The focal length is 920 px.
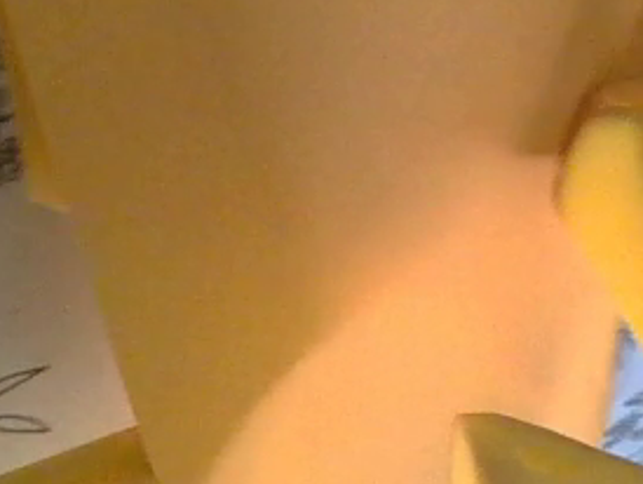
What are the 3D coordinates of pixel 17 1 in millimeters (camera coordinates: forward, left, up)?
(70, 24, 19)

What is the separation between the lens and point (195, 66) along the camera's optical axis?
81 millimetres

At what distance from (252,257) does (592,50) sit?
5.8 cm

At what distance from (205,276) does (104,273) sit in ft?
0.038

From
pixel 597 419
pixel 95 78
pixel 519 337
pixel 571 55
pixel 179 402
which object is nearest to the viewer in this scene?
pixel 95 78

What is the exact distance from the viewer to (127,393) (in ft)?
0.302

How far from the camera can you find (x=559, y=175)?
0.122 meters

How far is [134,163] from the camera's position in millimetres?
82

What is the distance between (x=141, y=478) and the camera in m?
0.081

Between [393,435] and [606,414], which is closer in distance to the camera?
[393,435]

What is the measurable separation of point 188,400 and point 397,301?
1.25 inches

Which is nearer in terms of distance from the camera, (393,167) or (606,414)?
(393,167)

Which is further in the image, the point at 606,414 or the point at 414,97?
the point at 606,414

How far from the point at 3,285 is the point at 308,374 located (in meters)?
0.040

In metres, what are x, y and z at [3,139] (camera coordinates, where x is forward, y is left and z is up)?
(0.077, 0.027, 0.009)

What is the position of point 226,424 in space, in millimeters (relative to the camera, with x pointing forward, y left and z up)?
(103, 10, -20)

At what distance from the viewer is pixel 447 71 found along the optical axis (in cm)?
10.5

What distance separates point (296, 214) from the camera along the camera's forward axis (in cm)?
9.7

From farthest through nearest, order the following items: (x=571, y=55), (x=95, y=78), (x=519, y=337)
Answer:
(x=519, y=337) → (x=571, y=55) → (x=95, y=78)

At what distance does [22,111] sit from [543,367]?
10.2 cm

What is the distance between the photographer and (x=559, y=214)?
0.121 meters

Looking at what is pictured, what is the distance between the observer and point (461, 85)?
0.108 meters

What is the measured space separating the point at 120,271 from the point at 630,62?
0.082m
